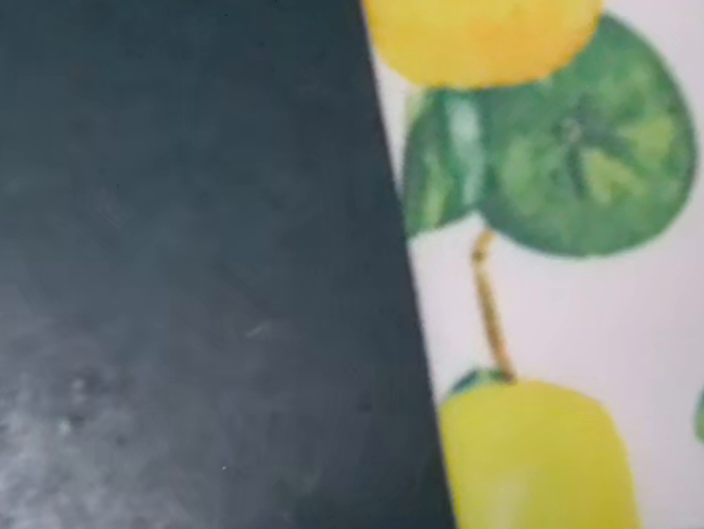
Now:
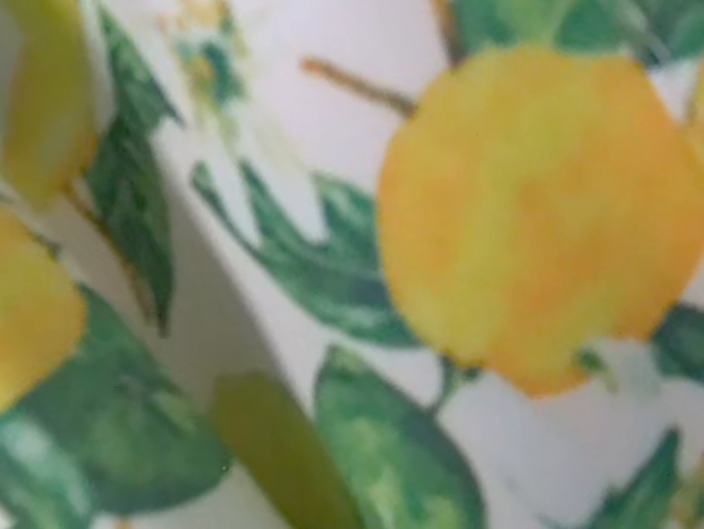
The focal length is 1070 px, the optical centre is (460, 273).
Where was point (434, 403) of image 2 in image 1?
moved
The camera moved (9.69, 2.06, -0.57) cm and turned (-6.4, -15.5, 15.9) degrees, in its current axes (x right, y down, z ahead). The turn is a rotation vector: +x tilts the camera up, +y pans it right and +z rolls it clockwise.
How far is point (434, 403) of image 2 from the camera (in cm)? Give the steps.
Same point in image 1: it moved, so can't triangulate
Depth ≈ 8.9 cm
